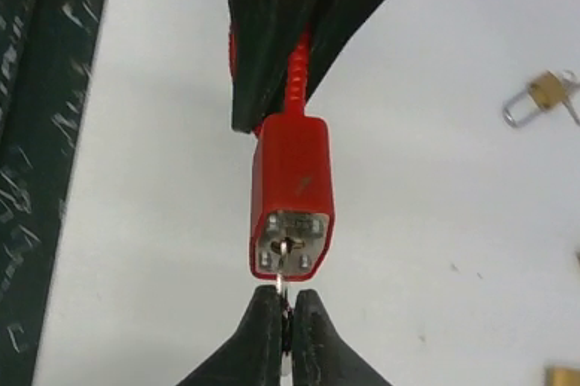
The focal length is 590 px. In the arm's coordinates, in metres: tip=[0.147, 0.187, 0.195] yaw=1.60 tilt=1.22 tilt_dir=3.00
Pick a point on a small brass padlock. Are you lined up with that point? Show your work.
Small brass padlock: at (550, 90)
Spot straight below the gripper: (143, 365)
Error right in the picture ~ 0.331 m
Error up in the picture ~ 0.246 m
Picture right, in the arm's axes = (cos(yaw), sin(yaw)) = (cos(1.60), sin(1.60)) = (-0.029, 1.000)
Picture up, in the arm's axes = (-sin(yaw), cos(yaw)) = (-1.000, -0.029)
Move = error right * picture right + error up * picture up = 0.331 * (-0.029, 1.000) + 0.246 * (-1.000, -0.029) = (-0.256, 0.324) m
New position = tip + move = (0.147, 0.187) + (-0.256, 0.324) = (-0.109, 0.511) m
Distance to move = sqrt((-0.256)**2 + 0.324**2) = 0.413 m
Lined up (within 0.02 m)? 0.413 >= 0.02, so no
